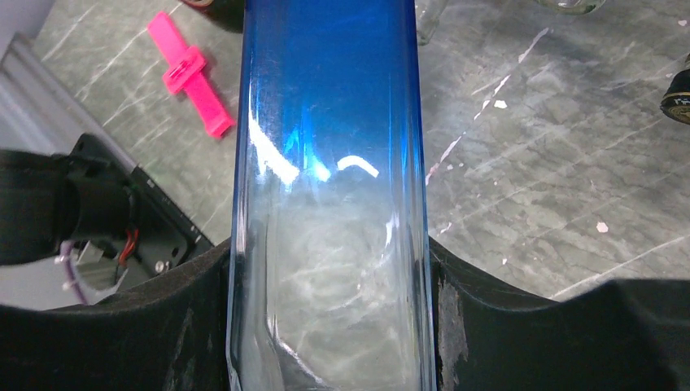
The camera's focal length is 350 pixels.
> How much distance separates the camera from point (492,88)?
approx. 0.270 metres
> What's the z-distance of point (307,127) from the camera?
approx. 0.110 metres
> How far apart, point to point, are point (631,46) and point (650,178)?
approx. 0.092 metres
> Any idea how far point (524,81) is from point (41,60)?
approx. 0.561 metres
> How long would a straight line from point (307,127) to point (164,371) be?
approx. 0.073 metres
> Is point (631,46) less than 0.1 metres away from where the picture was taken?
no
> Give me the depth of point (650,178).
approx. 0.236 metres
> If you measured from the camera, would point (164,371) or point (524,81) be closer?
point (164,371)
